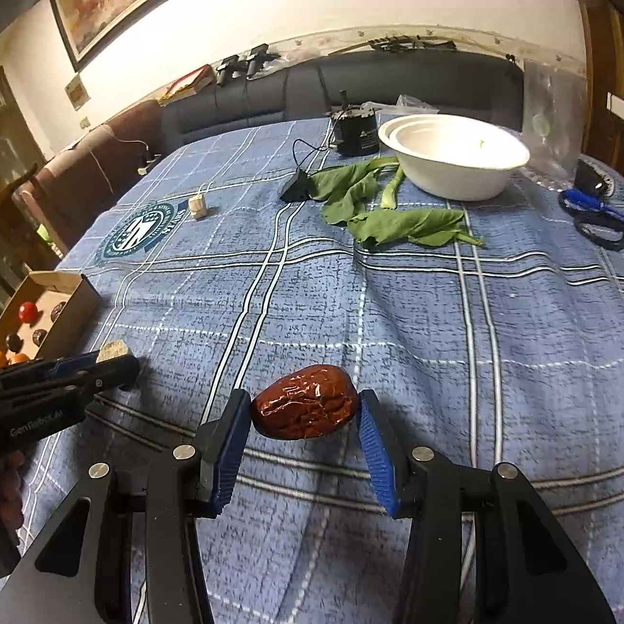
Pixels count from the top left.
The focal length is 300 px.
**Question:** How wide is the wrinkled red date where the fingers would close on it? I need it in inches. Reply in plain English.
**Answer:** Something like 1.1 inches.

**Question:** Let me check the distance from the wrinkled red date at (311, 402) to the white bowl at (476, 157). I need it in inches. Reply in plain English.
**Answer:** Approximately 11.9 inches.

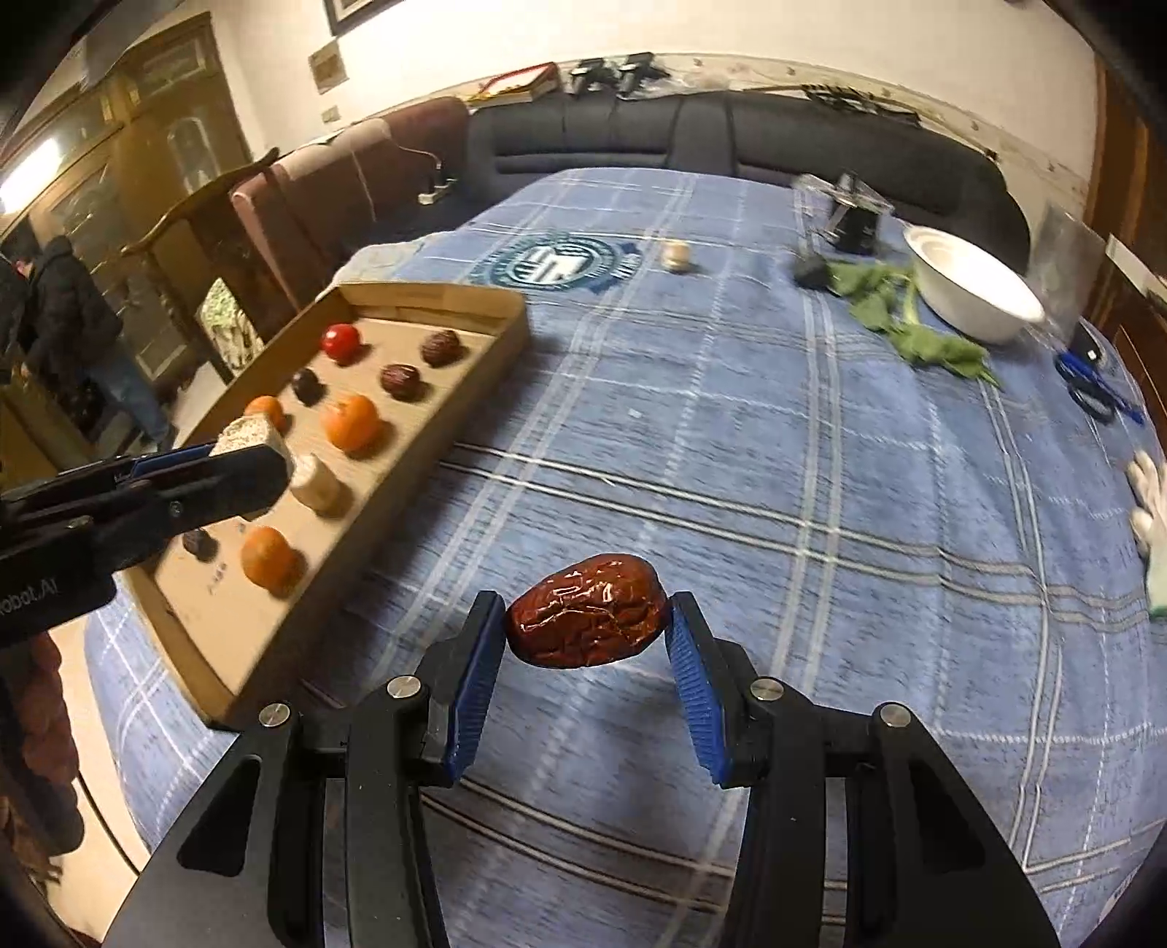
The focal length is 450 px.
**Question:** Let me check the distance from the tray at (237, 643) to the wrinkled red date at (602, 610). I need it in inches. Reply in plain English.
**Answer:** Approximately 8.2 inches.

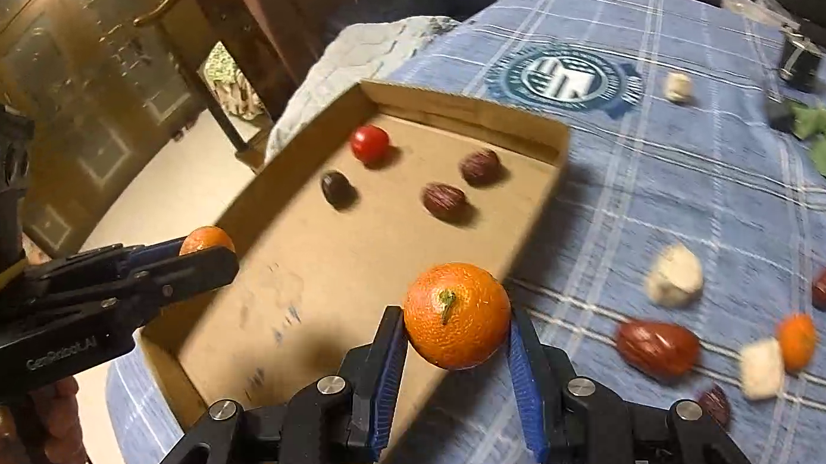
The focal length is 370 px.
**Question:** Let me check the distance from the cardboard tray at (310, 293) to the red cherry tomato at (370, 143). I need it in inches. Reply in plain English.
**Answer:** Approximately 4.8 inches.

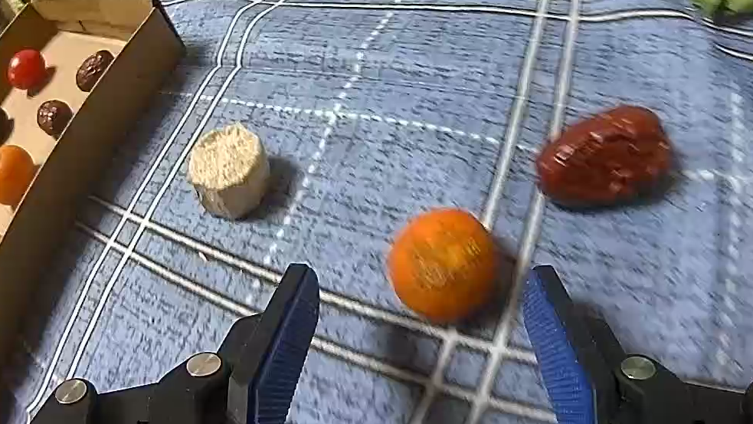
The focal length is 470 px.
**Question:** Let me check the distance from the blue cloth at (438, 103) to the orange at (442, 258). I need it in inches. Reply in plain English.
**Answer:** Approximately 2.9 inches.

